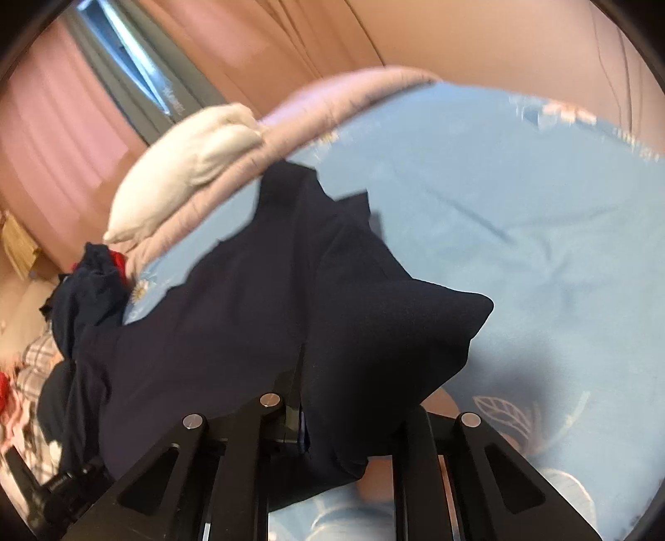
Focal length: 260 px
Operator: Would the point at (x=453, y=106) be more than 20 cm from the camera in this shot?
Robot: yes
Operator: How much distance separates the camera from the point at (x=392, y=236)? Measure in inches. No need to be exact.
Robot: It's 9 in away.
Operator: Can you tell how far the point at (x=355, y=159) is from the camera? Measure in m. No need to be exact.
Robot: Roughly 0.37 m from the viewpoint.
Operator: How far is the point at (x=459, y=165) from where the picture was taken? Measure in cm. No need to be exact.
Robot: 24 cm or so.
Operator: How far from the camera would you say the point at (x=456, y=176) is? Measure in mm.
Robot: It's about 233 mm away.
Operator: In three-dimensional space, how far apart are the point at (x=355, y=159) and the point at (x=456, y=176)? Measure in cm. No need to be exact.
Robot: It comes to 18 cm.
